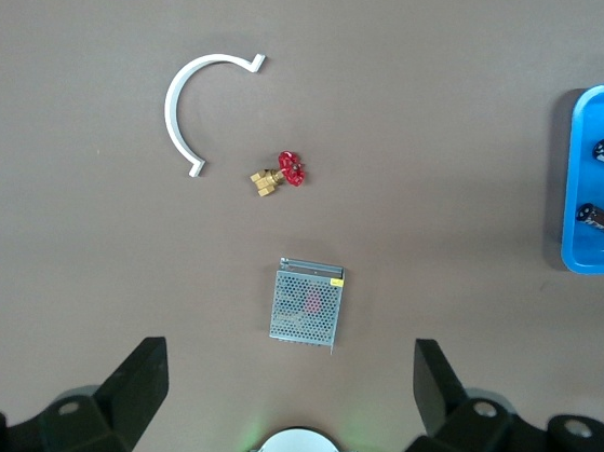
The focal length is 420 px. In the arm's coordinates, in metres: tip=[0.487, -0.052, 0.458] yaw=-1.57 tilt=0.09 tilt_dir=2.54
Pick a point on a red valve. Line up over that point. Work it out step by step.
Red valve: at (290, 164)
Spot straight below the gripper: (326, 194)
Gap right in the image ≈ -0.049 m
Gap up in the image ≈ 0.048 m
Image right, in the arm's axes = (cos(yaw), sin(yaw)) = (cos(-1.57), sin(-1.57)) = (0.001, -1.000)
Image up, in the arm's axes = (-sin(yaw), cos(yaw)) = (1.000, 0.001)
Move = gap right × image right + gap up × image up = -0.049 × (0.001, -1.000) + 0.048 × (1.000, 0.001) = (0.048, 0.049) m
Goal = tip + move = (0.487, -0.052) + (0.048, 0.049) = (0.535, -0.003) m
Distance to move = √(0.048² + 0.049²) = 0.069 m
Lined up before moving (within 0.02 m)? 0.069 ≥ 0.02, so no
